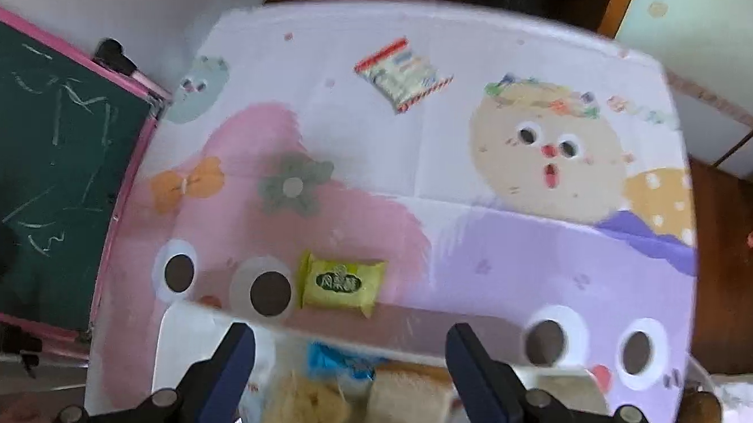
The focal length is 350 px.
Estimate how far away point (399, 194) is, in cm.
30.1
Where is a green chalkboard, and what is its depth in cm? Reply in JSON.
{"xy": [60, 132], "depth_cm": 42.9}
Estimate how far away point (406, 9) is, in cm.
36.5
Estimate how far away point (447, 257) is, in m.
0.28
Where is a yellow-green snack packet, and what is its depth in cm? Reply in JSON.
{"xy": [347, 285], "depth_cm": 27.3}
